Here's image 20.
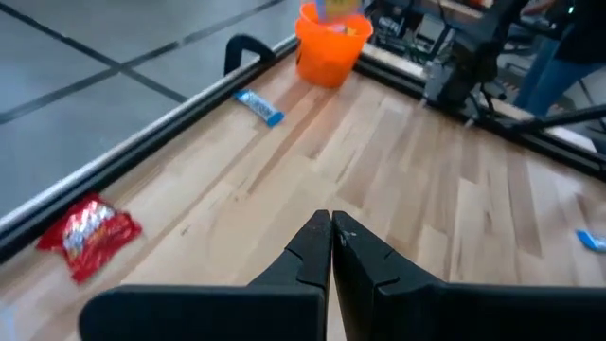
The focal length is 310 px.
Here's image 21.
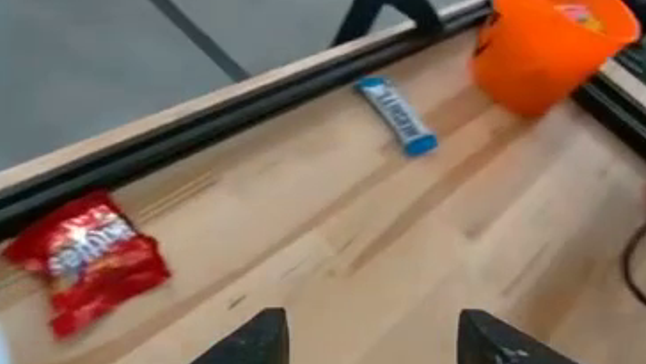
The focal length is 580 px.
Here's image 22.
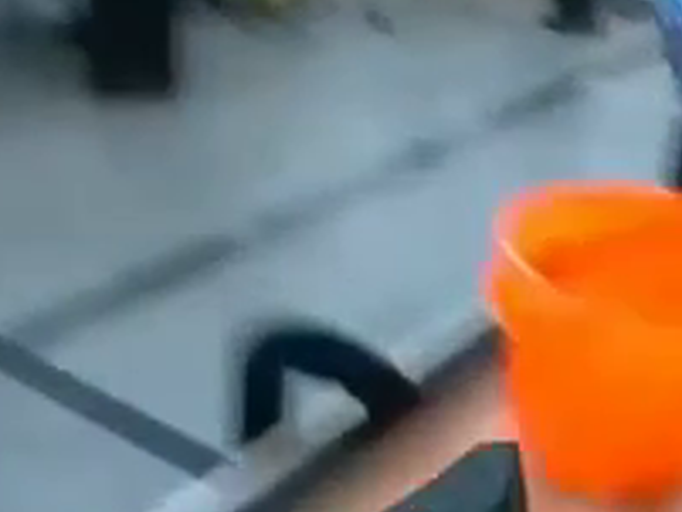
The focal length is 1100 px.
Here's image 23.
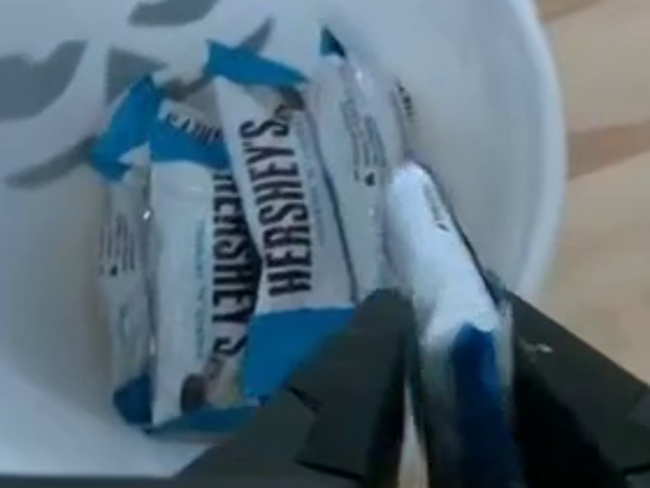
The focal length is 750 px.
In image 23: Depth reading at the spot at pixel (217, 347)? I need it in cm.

20.2

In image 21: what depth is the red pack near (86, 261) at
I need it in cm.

31.3

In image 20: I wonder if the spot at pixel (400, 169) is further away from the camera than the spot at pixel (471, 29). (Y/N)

N

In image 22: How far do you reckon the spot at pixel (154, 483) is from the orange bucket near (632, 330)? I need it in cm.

151.7

